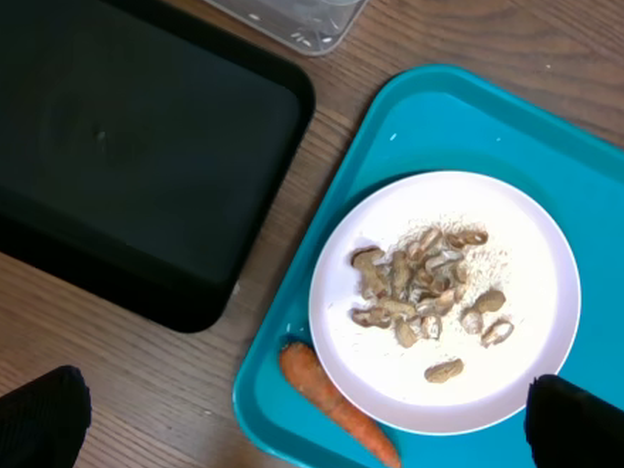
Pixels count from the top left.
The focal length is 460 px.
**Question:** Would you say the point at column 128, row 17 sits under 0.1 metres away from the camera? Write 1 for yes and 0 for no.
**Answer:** 0

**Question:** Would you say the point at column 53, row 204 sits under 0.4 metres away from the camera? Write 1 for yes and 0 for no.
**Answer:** 1

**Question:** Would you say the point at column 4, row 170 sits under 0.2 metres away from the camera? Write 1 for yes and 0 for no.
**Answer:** 0

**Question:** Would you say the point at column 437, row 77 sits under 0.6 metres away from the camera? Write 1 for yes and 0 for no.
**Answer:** 1

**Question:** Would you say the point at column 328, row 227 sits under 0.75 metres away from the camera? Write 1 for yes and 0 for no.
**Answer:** 1

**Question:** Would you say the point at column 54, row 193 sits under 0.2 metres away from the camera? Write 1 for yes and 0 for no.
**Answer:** 0

